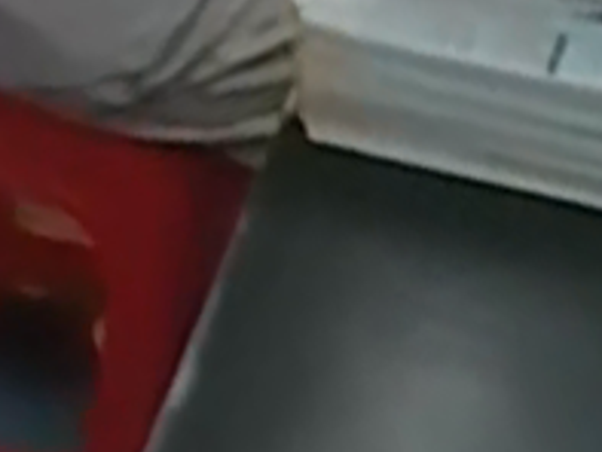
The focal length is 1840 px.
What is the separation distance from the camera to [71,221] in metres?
1.426

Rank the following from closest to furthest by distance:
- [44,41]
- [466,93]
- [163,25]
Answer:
[466,93]
[163,25]
[44,41]

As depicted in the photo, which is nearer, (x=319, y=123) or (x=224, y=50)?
(x=319, y=123)

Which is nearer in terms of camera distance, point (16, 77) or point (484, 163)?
point (484, 163)

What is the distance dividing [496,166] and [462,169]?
0.014 metres

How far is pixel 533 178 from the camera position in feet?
2.492

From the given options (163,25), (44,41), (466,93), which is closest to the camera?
(466,93)

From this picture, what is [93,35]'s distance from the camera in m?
1.291

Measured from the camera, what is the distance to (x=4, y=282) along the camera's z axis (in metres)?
1.492

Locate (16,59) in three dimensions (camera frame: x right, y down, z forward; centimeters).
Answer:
(-21.2, -12.5, 136.0)

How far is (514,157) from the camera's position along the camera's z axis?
29.84 inches

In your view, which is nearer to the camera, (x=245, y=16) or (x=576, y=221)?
(x=576, y=221)

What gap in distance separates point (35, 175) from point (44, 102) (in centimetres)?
10.8

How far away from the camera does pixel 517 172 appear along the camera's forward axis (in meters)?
0.759

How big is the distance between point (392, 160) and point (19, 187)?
0.692 m

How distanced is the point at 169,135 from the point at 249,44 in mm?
94

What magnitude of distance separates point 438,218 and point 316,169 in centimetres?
5.5

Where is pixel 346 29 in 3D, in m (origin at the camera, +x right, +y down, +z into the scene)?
(0.018, -0.080, 0.752)

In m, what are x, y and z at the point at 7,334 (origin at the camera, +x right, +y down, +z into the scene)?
(-0.238, 0.088, 1.477)

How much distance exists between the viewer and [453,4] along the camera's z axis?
76.9 cm

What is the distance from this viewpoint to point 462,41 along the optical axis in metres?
0.733

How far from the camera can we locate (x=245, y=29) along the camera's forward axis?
1206 millimetres

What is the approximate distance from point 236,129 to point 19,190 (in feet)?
0.769
